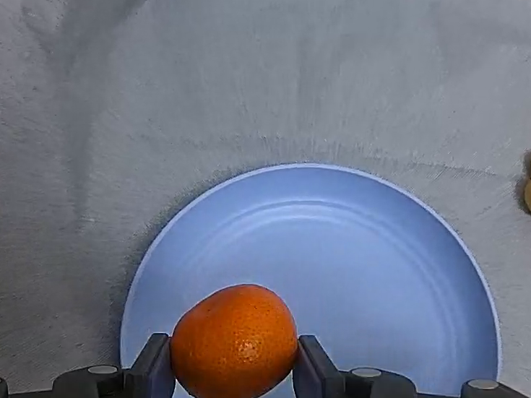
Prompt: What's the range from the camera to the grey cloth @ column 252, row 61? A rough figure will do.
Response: 36 centimeters

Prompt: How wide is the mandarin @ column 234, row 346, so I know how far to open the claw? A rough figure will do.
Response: 3 centimeters

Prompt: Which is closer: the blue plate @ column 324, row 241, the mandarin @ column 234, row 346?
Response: The mandarin

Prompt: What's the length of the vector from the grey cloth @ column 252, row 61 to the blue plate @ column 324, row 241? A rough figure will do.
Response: 14 centimeters

